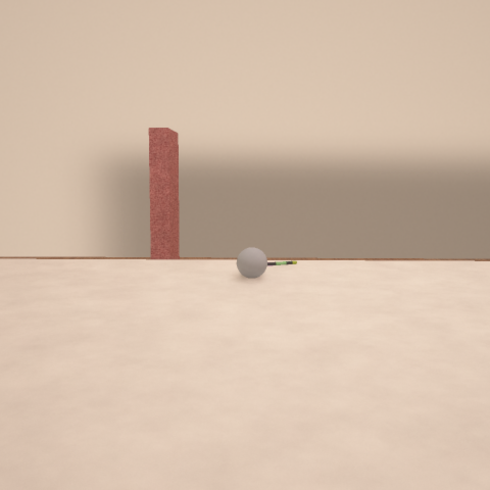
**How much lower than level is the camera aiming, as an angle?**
8°.

